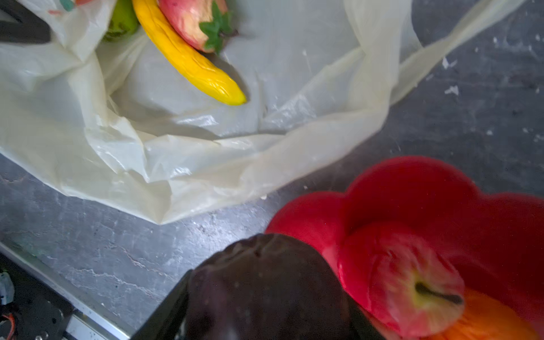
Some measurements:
Operator: If the red apple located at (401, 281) were moved to the opposite side of the gripper, would it then be to the right of the gripper from the camera's view?
Robot: No
Operator: A bar sliding in from the right side of the image would reach which one last, the red apple or the yellow banana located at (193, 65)?
Robot: The yellow banana
Operator: If a printer prints this photo starting from its top edge, which of the red apple or the yellow banana gets printed first?
Robot: The yellow banana
Operator: Would you disagree or agree that, from the camera's view, the yellow banana is not on the gripper's right?
Robot: Agree
Operator: Under the convention that brightness falls off with distance from the lens in a depth image, which object shows up more brightly, the yellow banana or the red apple?
Robot: The red apple
